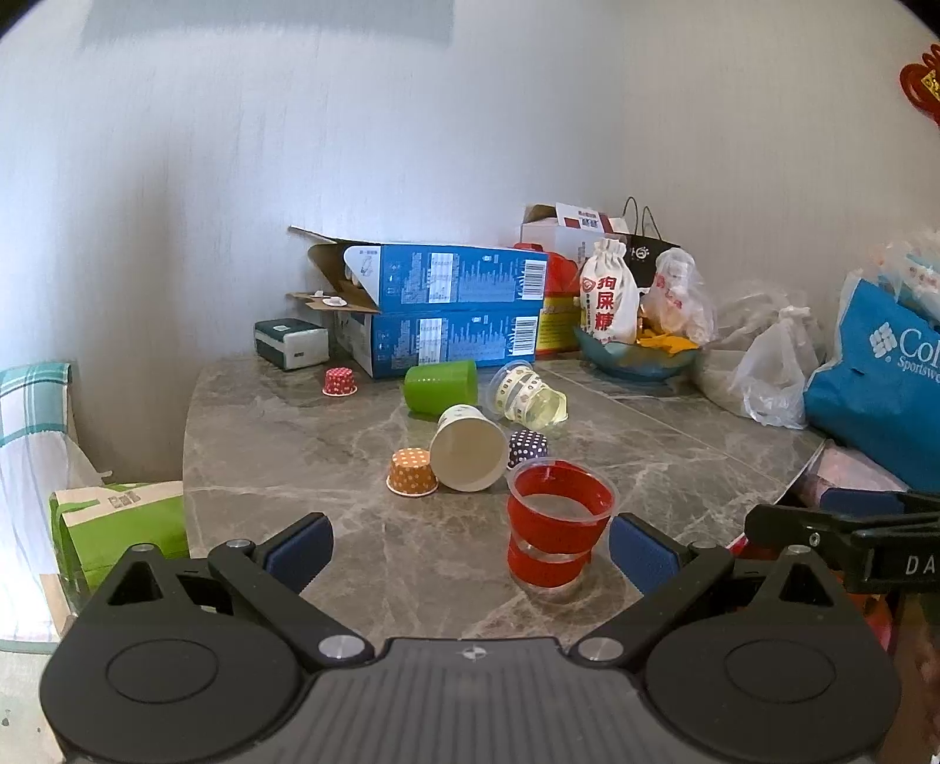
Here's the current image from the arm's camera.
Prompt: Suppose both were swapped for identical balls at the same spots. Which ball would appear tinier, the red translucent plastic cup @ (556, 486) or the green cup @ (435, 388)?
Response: The green cup

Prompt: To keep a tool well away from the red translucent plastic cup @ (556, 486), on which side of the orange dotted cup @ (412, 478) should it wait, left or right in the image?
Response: Left

